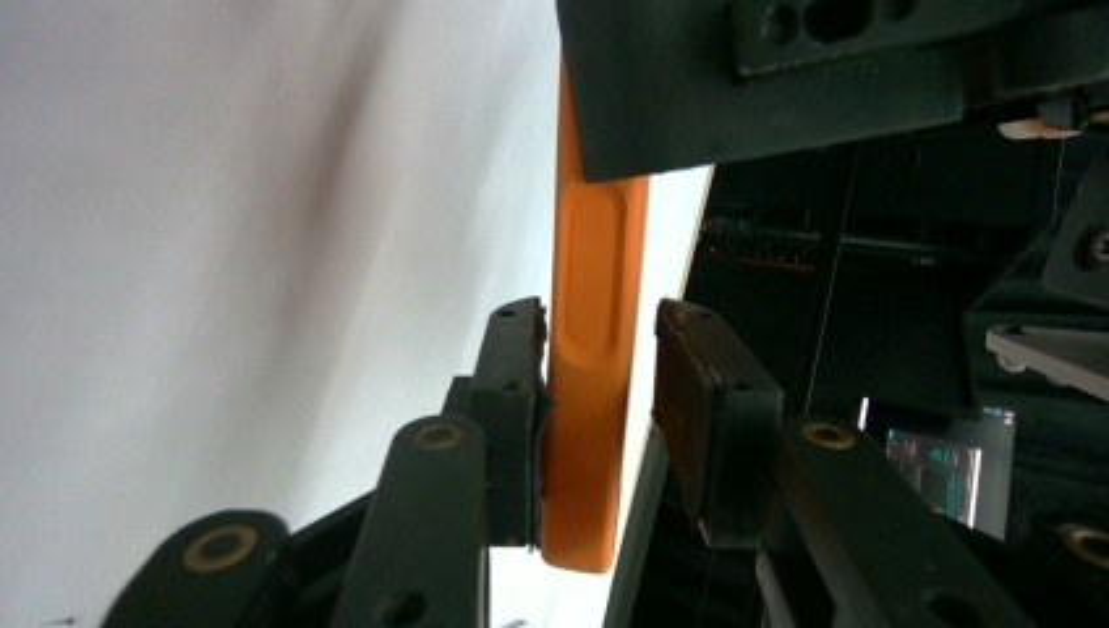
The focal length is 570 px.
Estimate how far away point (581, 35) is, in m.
0.070
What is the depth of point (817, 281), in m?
1.131
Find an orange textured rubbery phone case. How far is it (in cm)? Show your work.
Location: (597, 208)
Edge pixels: (551, 320), (635, 324)
Apparent size = sqrt((635 - 551)^2 + (324 - 320)^2) = 84 px
Real size ≈ 1.3 cm
Depth = focal length * real size / apparent size = 570 * 1.3 / 84 = 8.8 cm
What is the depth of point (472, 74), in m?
0.185
